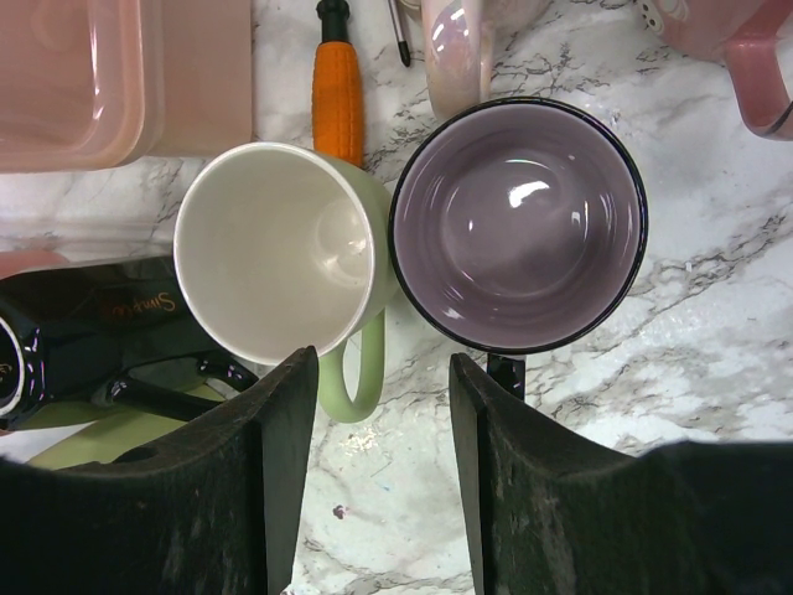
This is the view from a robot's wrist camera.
Prompt: Which horizontal direction in the image must a gripper holding the light green mug at 273,248 go to deliver it to the pink mug at 744,62, left or right? Answer in JSON.
Response: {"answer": "right"}

Prompt: If the light green mug at 273,248 and the purple-lined mug at 518,223 swapped places, on which side of the purple-lined mug at 518,223 would the light green mug at 273,248 then be in the image, right or left? Answer in JSON.
Response: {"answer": "right"}

Prompt: With scissors working down from the picture's top, which of the pink mug at 744,62 or the purple-lined mug at 518,223 do they reach first? Answer in JSON.
Response: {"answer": "the pink mug"}

Prompt: To extend this photo's scene beyond the gripper, continuing away from the pink mug at 744,62, should I add canvas on the left or right edge? Answer in JSON.
Response: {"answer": "left"}

Prompt: Between the purple-lined mug at 518,223 and the image centre, which has the smaller pixel x-coordinate, the object or the centre? Answer in JSON.
Response: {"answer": "the centre"}

